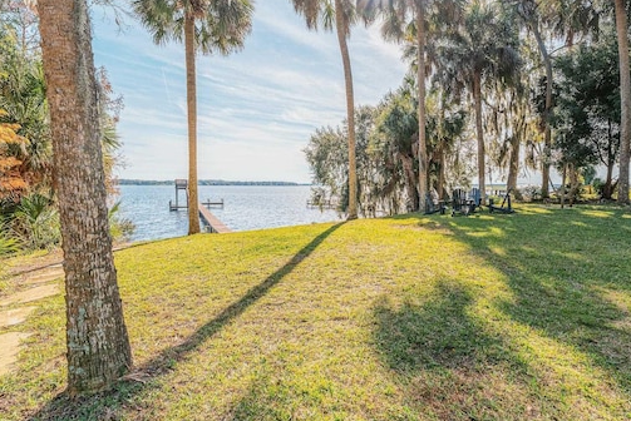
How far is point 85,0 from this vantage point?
2.18 m

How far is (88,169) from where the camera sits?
6.94 feet

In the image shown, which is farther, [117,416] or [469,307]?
[469,307]

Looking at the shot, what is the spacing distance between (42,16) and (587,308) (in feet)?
16.3

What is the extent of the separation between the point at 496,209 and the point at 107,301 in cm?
1128

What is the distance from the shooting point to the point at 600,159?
12316 millimetres

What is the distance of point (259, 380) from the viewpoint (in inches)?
88.5

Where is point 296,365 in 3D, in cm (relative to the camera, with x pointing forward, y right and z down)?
(240, -13, 116)

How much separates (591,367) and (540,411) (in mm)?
736

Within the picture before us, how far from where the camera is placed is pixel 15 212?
7917 mm

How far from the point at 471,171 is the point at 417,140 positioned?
23.8ft

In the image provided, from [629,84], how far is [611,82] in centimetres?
268

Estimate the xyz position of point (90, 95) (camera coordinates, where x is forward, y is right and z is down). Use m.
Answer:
(2.17, -1.43, -0.74)

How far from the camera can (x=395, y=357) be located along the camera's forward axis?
7.95 ft

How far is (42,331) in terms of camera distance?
10.8 feet

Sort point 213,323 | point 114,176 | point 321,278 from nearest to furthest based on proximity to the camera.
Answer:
point 213,323 → point 321,278 → point 114,176

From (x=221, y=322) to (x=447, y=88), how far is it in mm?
15847

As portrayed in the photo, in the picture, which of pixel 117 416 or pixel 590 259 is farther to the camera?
pixel 590 259

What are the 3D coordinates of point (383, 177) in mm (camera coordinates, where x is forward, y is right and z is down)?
(20466, 4490, -2131)

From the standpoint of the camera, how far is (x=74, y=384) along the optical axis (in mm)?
2186

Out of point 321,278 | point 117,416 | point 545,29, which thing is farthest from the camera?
point 545,29

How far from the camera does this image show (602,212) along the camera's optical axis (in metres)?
8.79

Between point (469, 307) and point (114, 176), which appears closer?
point (469, 307)
